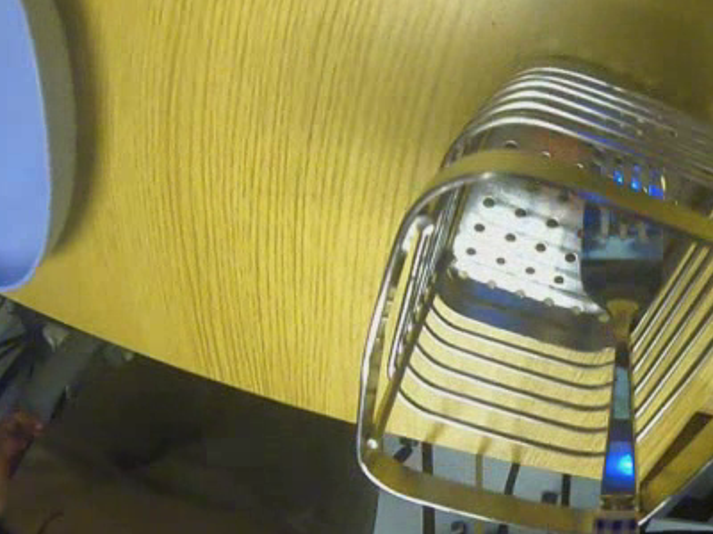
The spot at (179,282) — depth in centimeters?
28.5 centimetres
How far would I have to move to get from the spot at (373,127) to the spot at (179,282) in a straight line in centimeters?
13.7 centimetres
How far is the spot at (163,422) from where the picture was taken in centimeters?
52.1 centimetres
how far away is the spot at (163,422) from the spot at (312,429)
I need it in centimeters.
14.9 centimetres
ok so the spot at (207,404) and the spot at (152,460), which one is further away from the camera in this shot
The spot at (207,404)
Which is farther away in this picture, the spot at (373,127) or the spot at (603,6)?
The spot at (373,127)
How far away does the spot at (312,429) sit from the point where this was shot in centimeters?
54.6 centimetres
